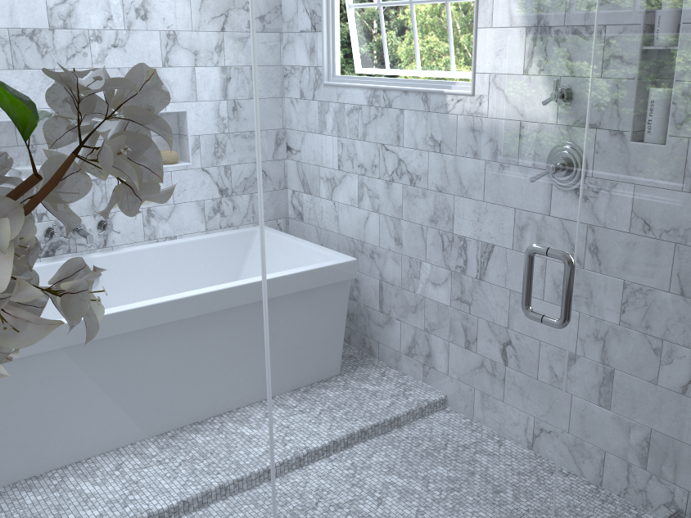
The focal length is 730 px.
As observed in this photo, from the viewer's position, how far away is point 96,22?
5.07m

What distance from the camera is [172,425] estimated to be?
12.7 ft

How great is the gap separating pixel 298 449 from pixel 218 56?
3.01 m

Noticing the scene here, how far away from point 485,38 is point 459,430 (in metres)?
2.46

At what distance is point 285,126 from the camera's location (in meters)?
5.30

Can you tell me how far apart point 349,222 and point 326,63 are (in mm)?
1231

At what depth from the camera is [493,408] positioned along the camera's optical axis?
12.7 feet

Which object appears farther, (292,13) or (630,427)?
(292,13)

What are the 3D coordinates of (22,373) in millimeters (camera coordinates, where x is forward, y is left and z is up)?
(3866, 1690, -602)

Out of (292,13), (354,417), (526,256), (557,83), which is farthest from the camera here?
(292,13)

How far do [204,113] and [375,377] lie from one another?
2.28 meters

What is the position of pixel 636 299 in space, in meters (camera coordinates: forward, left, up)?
(3.99, -1.62, -0.22)

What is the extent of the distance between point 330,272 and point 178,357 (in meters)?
0.99

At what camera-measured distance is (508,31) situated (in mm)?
4559

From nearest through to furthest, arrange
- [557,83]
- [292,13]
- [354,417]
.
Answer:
1. [354,417]
2. [557,83]
3. [292,13]

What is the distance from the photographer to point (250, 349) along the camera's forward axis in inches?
160

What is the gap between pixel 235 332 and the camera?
4075 mm

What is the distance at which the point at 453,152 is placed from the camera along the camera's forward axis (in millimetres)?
4450

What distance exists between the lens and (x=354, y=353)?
4423mm

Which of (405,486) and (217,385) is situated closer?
(405,486)

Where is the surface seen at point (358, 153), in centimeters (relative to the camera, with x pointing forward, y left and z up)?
(483, -9, 70)

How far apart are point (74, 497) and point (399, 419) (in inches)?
64.4

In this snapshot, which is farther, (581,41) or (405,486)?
(581,41)
